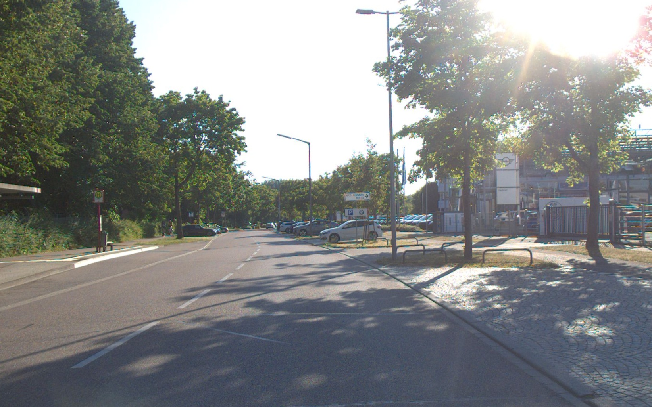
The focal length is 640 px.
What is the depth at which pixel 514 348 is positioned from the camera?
7470 millimetres

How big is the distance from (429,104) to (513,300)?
9.55 m

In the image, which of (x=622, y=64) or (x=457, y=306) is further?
(x=622, y=64)

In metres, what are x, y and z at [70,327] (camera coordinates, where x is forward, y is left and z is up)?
(9.97, 3.92, -1.81)

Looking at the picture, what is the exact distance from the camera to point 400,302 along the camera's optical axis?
464 inches

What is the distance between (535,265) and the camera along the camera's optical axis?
60.0 feet

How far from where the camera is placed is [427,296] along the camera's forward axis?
12822mm

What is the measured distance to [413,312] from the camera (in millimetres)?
10547

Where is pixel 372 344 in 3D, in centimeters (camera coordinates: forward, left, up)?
(783, -58, -165)

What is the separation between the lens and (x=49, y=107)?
29.7 meters

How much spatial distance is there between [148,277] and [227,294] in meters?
6.68

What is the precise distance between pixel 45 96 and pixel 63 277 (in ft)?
42.8

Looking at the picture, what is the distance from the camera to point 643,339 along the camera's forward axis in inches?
291

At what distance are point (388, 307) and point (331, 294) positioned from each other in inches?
90.5

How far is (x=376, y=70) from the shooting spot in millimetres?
20751

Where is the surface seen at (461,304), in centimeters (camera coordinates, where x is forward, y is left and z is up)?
(1144, -244, -173)

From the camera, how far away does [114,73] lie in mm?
41293

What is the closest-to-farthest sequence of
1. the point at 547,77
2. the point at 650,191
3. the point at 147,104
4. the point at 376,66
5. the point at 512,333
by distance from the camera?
the point at 512,333 → the point at 376,66 → the point at 547,77 → the point at 147,104 → the point at 650,191

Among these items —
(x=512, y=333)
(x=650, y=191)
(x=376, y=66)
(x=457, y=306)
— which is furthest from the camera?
(x=650, y=191)

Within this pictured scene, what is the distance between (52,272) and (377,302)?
1244cm

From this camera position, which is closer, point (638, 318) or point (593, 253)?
point (638, 318)

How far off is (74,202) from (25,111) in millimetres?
20646

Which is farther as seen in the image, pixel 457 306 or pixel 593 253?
pixel 593 253
